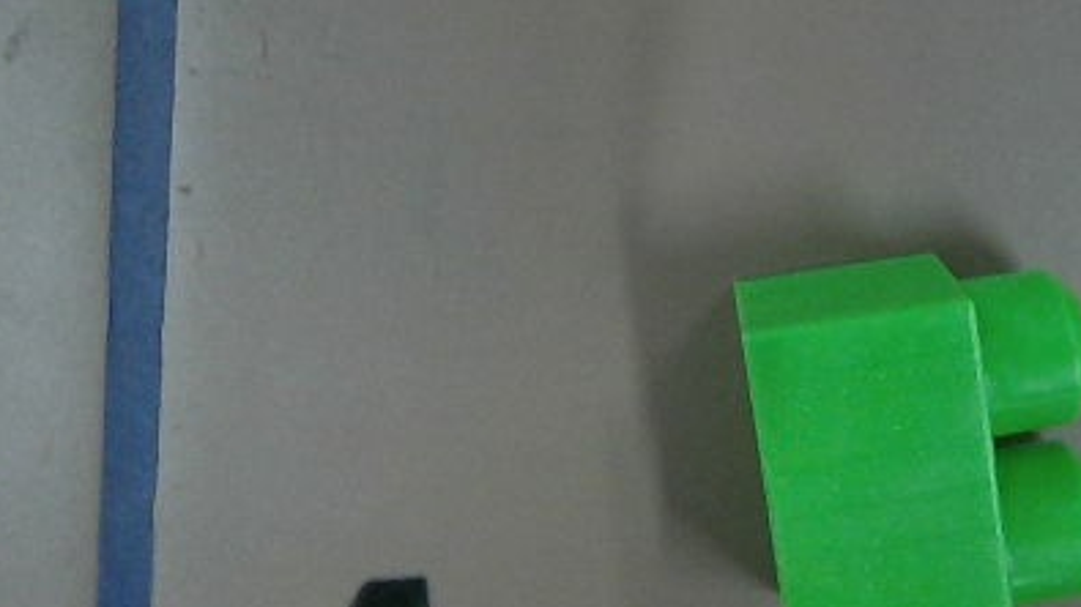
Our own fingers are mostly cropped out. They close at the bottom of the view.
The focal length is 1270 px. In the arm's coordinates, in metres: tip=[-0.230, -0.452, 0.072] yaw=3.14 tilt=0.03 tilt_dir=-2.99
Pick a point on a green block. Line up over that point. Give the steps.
Green block: at (890, 370)
Going straight down, the gripper lands at: (782, 478)
Offset right in the image ≈ 0.017 m
Offset up in the image ≈ 0.018 m
Image right, in the arm's axes = (cos(yaw), sin(yaw)) = (cos(3.14), sin(3.14)) = (-1.000, 0.002)
Image up, in the arm's axes = (-sin(yaw), cos(yaw)) = (-0.002, -1.000)
Move = offset right * image right + offset up * image up = 0.017 * (-1.000, 0.002) + 0.018 * (-0.002, -1.000) = (-0.017, -0.018) m
Target = tip + move = (-0.230, -0.452) + (-0.017, -0.018) = (-0.247, -0.470) m
Length of the move = sqrt((-0.017)^2 + (-0.018)^2) = 0.025 m
Lined up before the move (within 0.02 m)? 0.025 >= 0.02, so no
